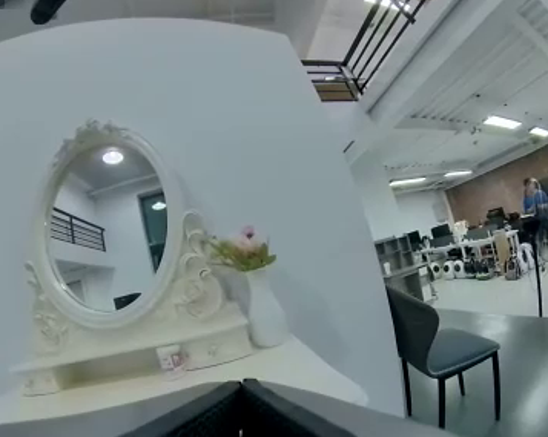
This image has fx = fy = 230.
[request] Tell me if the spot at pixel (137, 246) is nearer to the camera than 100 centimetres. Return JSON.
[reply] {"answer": true}
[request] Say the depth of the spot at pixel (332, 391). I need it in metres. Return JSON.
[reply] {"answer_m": 0.267}
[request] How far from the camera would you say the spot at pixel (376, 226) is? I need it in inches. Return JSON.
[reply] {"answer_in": 158.8}
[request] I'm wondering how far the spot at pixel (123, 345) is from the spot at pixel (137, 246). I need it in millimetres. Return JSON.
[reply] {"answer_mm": 306}
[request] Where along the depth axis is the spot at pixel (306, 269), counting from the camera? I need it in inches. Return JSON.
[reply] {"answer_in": 28.1}
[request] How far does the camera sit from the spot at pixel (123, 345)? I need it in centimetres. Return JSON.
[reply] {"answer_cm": 45.7}
